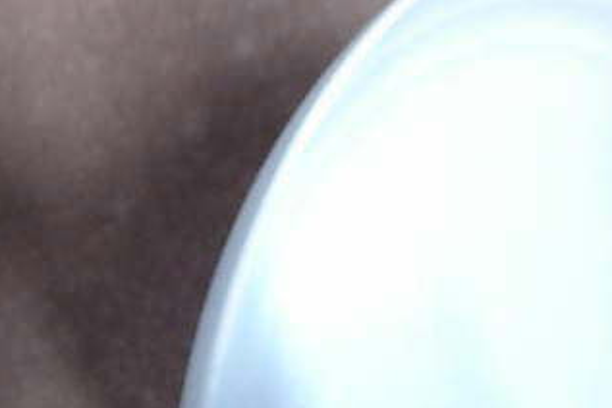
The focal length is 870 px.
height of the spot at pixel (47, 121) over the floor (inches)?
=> about 0.0 in
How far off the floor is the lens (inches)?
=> about 10.8 in
